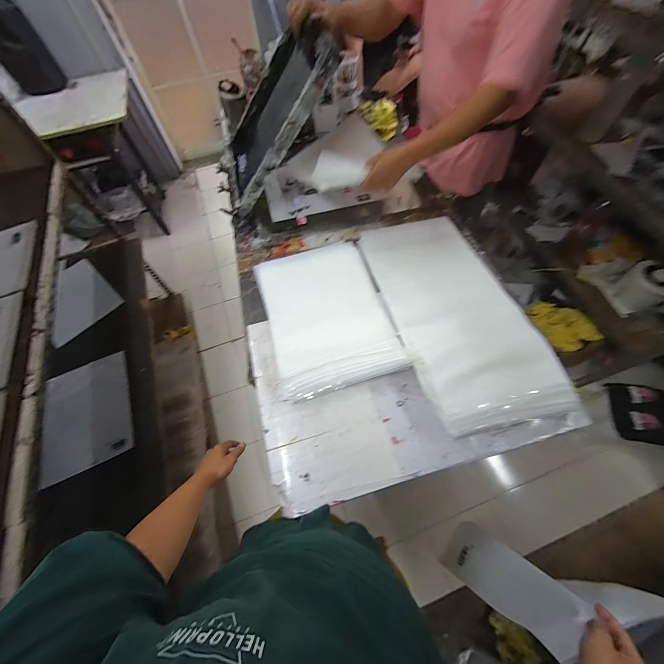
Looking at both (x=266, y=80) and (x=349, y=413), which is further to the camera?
(x=266, y=80)

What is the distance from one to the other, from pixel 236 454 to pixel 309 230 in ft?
2.290

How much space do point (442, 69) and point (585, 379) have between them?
1.406m

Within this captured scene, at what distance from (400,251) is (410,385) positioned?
0.400 m

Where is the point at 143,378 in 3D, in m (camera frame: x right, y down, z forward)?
(-0.688, 0.168, 1.029)

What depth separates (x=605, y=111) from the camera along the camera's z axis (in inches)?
39.70

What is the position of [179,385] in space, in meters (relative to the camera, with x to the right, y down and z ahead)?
(-0.732, 0.259, 1.357)

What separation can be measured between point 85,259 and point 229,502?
1259 mm

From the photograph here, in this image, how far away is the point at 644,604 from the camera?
18.38 inches

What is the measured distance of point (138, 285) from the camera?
1249 mm

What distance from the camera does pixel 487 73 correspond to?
0.640 m

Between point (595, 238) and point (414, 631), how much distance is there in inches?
59.93

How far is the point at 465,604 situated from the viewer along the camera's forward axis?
3.266 ft

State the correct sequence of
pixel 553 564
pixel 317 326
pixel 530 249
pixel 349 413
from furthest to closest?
pixel 530 249 > pixel 553 564 > pixel 317 326 > pixel 349 413

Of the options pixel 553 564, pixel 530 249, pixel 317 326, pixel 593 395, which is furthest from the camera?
pixel 530 249

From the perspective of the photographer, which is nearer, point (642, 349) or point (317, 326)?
point (317, 326)

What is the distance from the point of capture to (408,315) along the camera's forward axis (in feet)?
2.374

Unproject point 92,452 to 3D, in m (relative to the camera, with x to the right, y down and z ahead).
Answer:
(-0.845, 0.426, 0.999)

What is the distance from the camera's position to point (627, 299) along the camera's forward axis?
44.03 inches

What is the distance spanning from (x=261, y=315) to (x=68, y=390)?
84.0cm

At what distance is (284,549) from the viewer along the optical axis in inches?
15.52

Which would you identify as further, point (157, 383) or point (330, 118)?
point (157, 383)

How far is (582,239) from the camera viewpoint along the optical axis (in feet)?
3.958
